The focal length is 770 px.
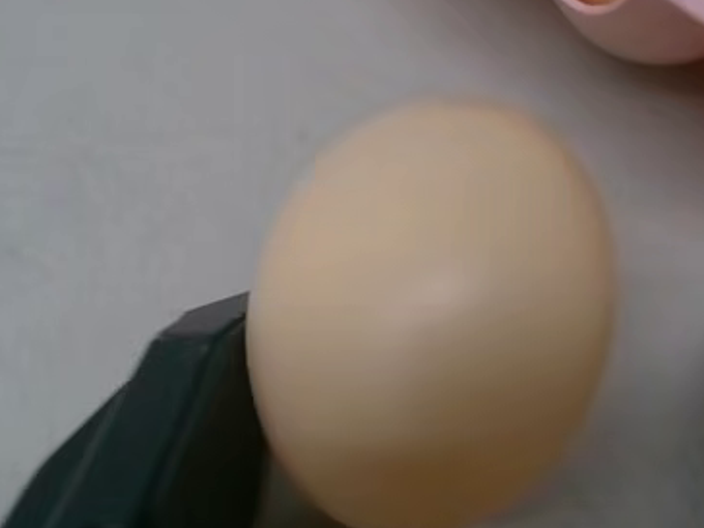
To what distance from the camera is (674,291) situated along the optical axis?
9.8 centimetres

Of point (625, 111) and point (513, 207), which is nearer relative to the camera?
point (513, 207)

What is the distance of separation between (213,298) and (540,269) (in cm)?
5.2

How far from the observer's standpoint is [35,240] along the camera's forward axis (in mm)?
117

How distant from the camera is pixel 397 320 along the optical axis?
6.8 centimetres

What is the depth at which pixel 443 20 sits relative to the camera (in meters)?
0.13

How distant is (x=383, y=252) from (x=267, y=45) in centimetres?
7.4

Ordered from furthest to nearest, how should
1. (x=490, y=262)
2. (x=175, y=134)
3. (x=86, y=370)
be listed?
(x=175, y=134) > (x=86, y=370) > (x=490, y=262)

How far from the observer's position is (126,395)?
74 millimetres

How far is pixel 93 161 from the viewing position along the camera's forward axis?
4.89 inches

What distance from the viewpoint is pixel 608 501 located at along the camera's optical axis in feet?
0.28

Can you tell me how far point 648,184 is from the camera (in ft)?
0.35

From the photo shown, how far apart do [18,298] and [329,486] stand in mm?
62

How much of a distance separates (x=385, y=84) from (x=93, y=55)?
52mm

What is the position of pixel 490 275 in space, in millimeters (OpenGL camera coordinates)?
(13, -1, -69)

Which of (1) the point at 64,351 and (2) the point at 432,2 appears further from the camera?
(2) the point at 432,2

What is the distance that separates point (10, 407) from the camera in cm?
10.2

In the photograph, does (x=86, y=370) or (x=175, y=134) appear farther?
(x=175, y=134)

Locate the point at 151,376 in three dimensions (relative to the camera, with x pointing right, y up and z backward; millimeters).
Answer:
(-19, -11, -77)

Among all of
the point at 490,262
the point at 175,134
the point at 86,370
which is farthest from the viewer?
the point at 175,134

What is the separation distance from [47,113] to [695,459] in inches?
4.40

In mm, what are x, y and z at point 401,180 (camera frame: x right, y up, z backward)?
(5, 8, -75)
